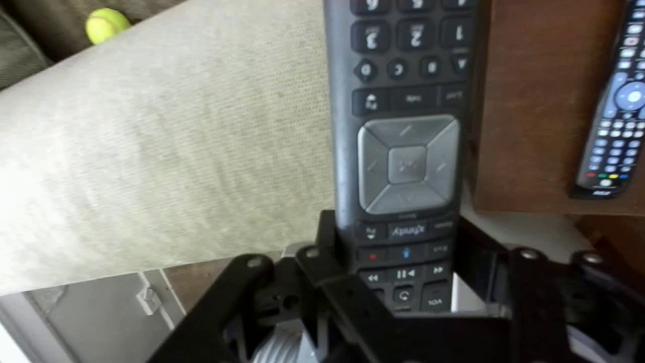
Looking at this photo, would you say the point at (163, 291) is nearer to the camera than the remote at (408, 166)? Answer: no
